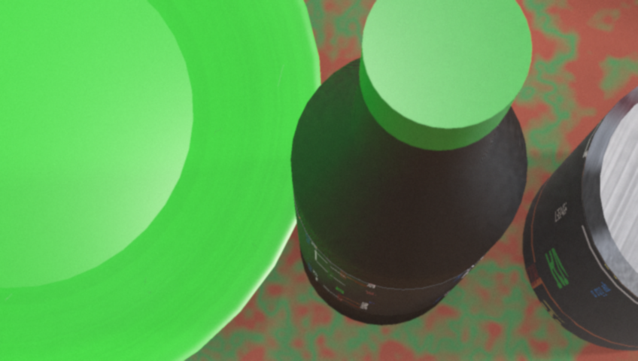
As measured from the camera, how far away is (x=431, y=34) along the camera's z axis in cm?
21.2

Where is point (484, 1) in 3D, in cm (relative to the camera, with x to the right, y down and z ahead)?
(3.0, -3.2, 21.3)

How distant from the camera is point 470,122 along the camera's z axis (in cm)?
20.9

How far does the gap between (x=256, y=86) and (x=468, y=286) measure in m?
0.106

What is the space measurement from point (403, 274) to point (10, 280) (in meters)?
0.190

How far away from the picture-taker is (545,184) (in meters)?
0.415

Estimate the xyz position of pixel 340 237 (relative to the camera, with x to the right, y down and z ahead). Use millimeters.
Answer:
(5, 14, 291)

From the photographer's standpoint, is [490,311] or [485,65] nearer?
[485,65]

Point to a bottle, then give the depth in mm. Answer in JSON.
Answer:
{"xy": [412, 156], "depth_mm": 235}

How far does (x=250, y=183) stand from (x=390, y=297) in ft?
0.341

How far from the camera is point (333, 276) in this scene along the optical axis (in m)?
0.344

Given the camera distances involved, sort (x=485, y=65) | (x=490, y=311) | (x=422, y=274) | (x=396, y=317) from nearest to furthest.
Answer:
(x=485, y=65), (x=422, y=274), (x=396, y=317), (x=490, y=311)

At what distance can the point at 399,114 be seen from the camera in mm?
210

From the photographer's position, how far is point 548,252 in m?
0.388

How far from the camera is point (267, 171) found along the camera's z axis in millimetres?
426

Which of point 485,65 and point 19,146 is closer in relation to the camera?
point 485,65

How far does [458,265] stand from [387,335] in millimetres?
140

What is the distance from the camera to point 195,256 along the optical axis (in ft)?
1.393
